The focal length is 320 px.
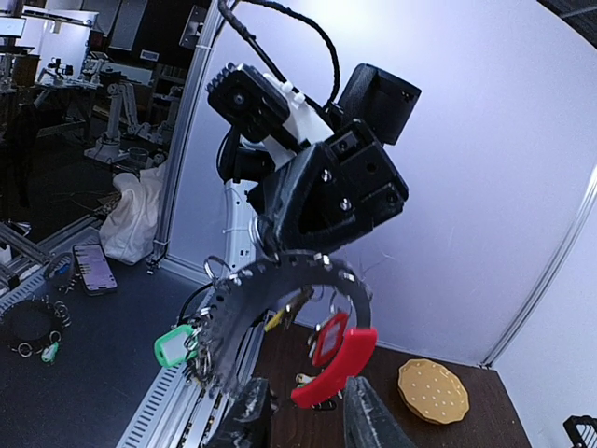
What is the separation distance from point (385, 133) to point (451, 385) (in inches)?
26.71

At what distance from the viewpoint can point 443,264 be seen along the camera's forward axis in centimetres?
72.7

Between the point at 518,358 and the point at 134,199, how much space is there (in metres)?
1.103

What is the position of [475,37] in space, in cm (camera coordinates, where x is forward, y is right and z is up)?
(53.3, 37.2, 39.5)

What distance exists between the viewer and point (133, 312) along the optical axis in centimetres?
56.9

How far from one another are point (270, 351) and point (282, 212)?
543 mm

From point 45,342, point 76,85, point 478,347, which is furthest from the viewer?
point 76,85

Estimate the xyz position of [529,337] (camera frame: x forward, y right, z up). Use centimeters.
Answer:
(69.8, 64.4, -32.9)

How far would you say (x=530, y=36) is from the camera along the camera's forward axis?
1.676 feet

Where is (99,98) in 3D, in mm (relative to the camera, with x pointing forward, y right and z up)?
(3270, -2597, 1571)

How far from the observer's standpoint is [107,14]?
3.210 meters

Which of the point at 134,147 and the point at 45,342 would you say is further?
the point at 134,147

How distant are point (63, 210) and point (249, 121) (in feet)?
8.292

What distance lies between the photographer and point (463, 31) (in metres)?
0.532

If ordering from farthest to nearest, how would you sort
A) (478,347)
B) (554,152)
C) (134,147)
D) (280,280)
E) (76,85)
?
(76,85) > (134,147) > (478,347) > (554,152) > (280,280)

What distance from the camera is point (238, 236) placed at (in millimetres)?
522

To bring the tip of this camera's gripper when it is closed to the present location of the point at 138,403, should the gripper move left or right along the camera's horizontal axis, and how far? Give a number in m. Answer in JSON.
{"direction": "left", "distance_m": 0.261}

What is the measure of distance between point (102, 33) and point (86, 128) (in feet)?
4.147

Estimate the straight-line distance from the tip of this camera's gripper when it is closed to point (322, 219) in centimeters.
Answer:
11.8

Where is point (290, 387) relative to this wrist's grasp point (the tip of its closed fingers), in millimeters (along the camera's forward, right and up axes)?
(456, -24, -262)

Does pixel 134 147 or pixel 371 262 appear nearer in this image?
pixel 371 262

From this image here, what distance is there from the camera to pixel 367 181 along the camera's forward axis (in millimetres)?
200

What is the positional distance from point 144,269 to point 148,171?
279mm

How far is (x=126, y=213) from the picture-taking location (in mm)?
661

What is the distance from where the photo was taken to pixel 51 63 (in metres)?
2.590

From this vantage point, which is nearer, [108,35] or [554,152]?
[554,152]

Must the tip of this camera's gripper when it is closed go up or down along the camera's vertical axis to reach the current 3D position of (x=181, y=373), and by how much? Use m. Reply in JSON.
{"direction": "down", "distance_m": 0.213}
